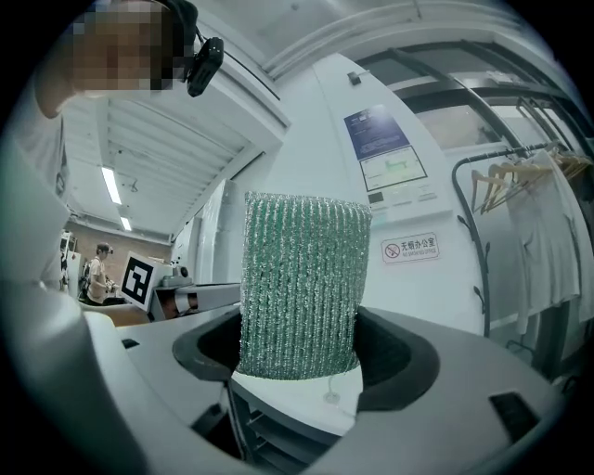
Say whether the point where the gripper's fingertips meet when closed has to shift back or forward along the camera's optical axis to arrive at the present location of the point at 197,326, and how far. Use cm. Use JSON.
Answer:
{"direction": "back", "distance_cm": 4.6}

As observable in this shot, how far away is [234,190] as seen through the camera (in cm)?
79.0

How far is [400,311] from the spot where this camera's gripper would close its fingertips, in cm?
62.8

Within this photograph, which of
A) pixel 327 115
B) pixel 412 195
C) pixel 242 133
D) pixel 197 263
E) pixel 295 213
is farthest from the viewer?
pixel 242 133

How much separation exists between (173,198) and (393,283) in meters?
3.55

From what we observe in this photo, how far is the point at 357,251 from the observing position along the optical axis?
0.326 ft

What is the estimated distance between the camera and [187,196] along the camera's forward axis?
2267 millimetres

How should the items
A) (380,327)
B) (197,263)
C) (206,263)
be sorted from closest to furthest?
(380,327), (206,263), (197,263)

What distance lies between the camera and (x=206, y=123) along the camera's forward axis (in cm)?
115.2

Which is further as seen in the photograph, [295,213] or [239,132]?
[239,132]

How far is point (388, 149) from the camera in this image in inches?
24.08

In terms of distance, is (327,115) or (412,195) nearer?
(412,195)

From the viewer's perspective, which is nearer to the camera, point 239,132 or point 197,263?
point 197,263

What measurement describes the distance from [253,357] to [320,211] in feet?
0.39

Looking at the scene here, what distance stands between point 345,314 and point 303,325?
3.2 centimetres

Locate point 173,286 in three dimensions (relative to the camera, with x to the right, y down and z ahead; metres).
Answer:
(-0.165, 0.065, 0.143)

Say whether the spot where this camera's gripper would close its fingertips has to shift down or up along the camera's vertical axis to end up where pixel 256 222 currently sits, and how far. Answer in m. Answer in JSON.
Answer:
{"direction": "up", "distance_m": 0.064}

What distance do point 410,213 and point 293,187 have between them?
78.4 cm

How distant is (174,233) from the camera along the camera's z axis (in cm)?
375.4

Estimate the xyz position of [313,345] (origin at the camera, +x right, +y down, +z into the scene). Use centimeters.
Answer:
(1.1, 7.8, 8.6)

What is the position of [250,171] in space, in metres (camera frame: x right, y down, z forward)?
(-0.584, -0.805, 1.558)

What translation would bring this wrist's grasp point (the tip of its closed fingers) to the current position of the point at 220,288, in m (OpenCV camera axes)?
(-0.094, 0.014, 0.056)

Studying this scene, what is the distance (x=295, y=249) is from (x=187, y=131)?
210.7 cm

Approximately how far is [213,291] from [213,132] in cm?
194.4

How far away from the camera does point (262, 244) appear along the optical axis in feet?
0.31

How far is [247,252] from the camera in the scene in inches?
3.63

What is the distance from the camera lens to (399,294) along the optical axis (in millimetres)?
497
